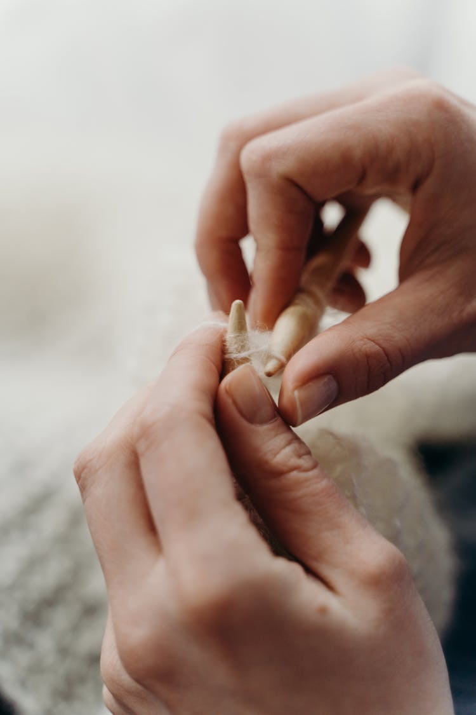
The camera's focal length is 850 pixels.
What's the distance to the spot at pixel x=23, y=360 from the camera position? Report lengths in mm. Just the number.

327

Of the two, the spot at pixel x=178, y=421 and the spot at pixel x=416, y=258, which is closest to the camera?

spot at pixel x=178, y=421

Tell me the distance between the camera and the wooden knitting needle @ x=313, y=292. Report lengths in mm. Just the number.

249

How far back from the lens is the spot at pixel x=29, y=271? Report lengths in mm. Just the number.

339

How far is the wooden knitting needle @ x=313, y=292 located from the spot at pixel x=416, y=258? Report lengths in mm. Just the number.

31

